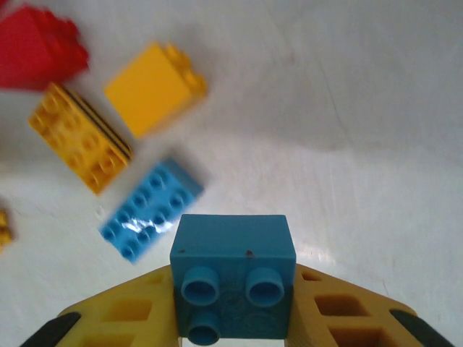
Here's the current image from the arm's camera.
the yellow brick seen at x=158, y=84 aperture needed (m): 0.032
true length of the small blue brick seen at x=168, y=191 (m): 0.065
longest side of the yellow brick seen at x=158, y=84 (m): 0.045
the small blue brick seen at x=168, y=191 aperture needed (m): 0.029
